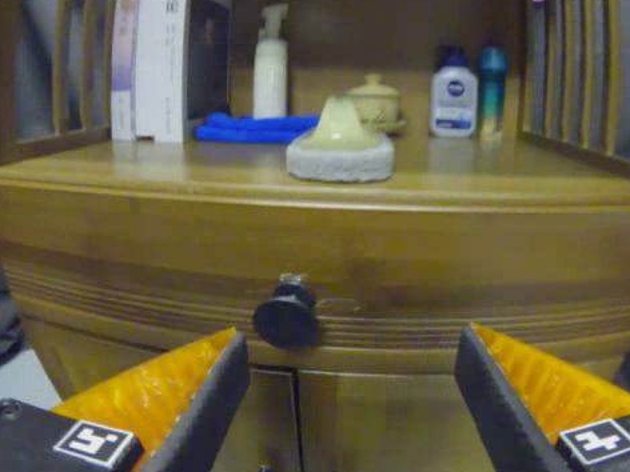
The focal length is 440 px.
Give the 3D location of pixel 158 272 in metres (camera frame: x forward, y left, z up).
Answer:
(0.292, 0.109, -0.032)

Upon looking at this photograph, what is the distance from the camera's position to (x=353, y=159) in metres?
0.278

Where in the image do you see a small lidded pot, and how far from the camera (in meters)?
(374, 100), 0.495 meters

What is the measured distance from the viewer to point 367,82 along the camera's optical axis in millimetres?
518

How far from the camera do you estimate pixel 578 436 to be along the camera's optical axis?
73mm

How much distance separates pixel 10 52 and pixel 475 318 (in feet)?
1.453

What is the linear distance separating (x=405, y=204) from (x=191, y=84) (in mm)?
326

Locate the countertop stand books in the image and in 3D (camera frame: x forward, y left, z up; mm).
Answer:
(176,43), at (411, 155, 231)

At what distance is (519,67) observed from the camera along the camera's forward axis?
0.517 meters

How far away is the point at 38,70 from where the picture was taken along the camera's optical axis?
3.125 ft

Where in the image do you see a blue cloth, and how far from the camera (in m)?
[252,128], 0.457 m

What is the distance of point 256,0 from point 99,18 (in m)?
0.233

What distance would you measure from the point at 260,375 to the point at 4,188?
0.263m

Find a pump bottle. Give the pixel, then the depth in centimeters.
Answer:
(272, 62), 51.9 centimeters

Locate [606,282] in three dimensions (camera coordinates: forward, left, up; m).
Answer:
(0.256, -0.201, -0.044)

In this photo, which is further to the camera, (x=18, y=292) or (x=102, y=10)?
(x=102, y=10)

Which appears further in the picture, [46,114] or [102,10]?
[46,114]

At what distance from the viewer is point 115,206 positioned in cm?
27.8

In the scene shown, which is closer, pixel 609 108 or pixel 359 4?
pixel 609 108

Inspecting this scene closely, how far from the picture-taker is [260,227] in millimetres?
269

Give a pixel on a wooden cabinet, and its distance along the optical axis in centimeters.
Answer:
[130, 240], 28.6 centimeters

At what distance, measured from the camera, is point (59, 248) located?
298 mm

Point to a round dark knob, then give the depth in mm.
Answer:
(286, 315), 246 mm
